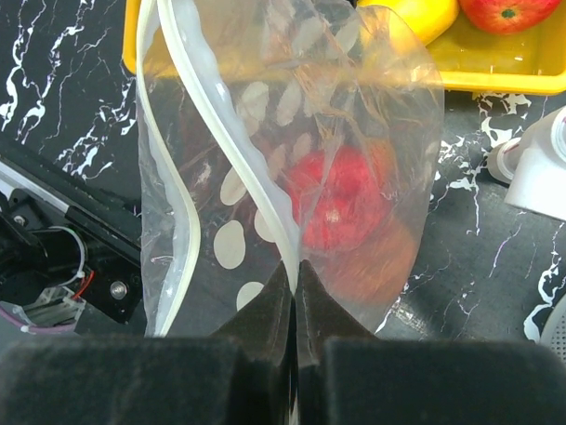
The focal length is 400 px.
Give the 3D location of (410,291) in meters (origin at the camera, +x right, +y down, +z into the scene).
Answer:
(0.119, 0.074, 0.370)

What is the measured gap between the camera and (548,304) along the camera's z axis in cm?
34.0

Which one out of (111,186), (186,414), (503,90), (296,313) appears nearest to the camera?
(186,414)

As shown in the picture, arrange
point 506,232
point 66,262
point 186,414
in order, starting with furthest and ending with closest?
1. point 66,262
2. point 506,232
3. point 186,414

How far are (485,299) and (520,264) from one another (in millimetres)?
44

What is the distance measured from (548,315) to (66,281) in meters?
0.464

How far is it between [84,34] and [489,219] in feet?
1.512

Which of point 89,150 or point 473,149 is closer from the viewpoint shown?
point 473,149

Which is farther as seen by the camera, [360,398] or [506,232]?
[506,232]

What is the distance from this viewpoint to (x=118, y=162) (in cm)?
44.6

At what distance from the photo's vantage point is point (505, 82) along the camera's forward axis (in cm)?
28.7

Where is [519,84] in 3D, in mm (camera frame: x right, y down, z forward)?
(172, -93, 284)

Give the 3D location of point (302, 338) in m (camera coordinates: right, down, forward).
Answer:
(0.004, 0.025, 0.079)

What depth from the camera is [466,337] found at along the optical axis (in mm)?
359

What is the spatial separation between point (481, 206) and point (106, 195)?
1.264 feet

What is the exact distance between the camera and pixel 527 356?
1.28 inches

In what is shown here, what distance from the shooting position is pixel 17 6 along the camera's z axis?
472 mm

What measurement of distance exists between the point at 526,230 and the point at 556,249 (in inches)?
1.15

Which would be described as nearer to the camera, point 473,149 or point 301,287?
point 301,287

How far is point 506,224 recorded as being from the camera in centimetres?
34.7

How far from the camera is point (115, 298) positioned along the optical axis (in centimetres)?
44.8

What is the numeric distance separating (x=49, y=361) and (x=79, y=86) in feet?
1.617

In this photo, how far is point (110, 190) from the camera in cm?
45.0
